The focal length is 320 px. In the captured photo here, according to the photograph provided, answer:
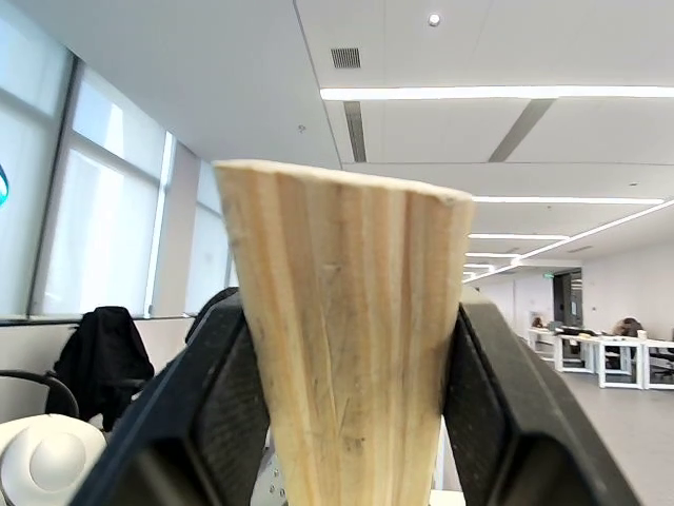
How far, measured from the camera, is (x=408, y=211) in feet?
0.204

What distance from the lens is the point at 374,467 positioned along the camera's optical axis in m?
0.083

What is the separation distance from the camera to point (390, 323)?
68 mm

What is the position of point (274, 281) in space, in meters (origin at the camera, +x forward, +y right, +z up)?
(0.065, -0.015, -0.003)

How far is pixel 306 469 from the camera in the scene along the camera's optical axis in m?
0.084

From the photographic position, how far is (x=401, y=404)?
0.076 m

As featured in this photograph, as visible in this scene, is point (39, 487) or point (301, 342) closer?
point (301, 342)

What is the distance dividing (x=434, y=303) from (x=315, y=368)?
3.0 cm

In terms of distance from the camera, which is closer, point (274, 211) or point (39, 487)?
point (274, 211)

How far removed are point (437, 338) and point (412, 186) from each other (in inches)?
1.32

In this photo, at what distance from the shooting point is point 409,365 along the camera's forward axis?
72mm

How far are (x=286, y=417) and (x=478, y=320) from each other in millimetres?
50

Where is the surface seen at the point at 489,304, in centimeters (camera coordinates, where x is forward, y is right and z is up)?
(7.6, 3.3, -0.8)

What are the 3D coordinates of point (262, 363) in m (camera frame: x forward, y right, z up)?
(0.072, -0.019, -0.021)

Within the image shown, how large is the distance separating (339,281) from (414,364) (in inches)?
1.03

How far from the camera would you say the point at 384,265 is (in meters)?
0.065

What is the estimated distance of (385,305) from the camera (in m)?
0.067

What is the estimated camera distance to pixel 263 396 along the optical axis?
7.6 centimetres
